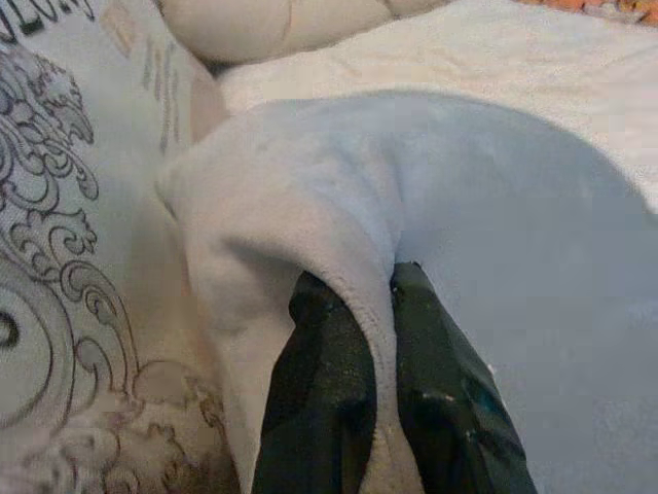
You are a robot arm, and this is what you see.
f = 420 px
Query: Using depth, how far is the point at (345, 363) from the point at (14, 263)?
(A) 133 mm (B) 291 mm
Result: A
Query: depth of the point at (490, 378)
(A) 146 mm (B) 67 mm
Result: B
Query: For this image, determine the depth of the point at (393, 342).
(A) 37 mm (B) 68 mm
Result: B
